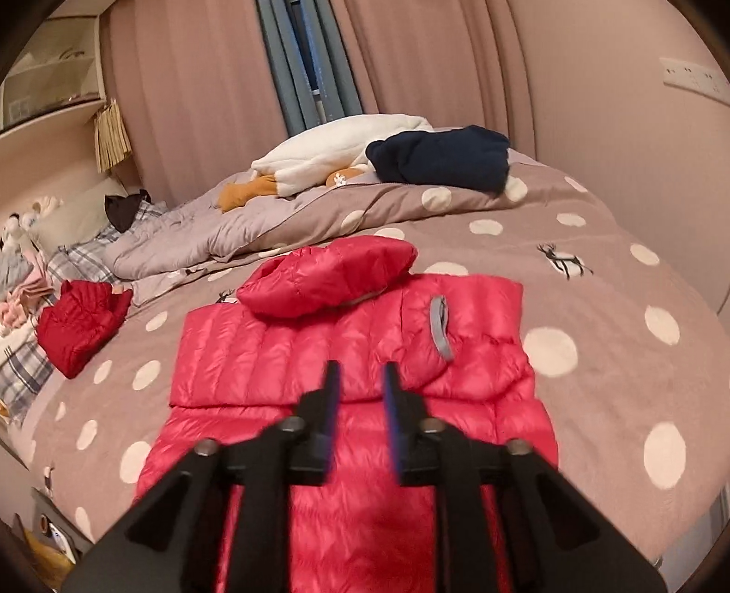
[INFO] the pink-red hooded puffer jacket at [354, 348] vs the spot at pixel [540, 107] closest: The pink-red hooded puffer jacket at [354, 348]
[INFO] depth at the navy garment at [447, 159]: 53 cm
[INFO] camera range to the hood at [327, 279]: 26 cm
